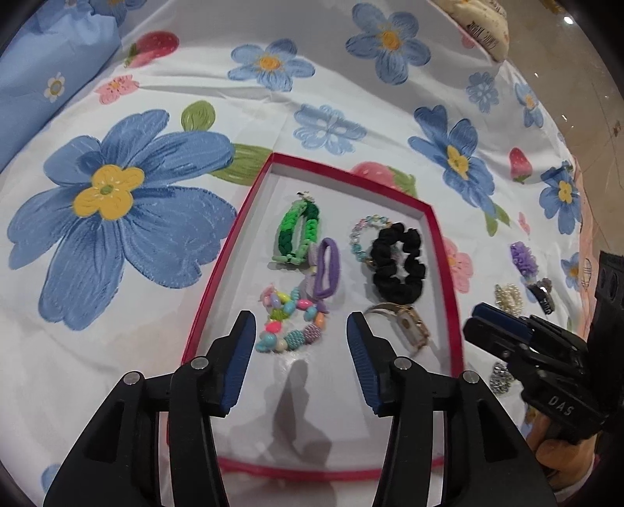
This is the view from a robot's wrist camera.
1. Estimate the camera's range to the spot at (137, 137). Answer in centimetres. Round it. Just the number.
22
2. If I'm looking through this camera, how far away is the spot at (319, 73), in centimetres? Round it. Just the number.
33
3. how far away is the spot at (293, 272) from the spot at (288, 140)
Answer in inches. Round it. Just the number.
8
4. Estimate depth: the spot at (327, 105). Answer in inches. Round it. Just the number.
13
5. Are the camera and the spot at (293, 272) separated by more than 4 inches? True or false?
true
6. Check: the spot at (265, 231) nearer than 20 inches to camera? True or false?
true
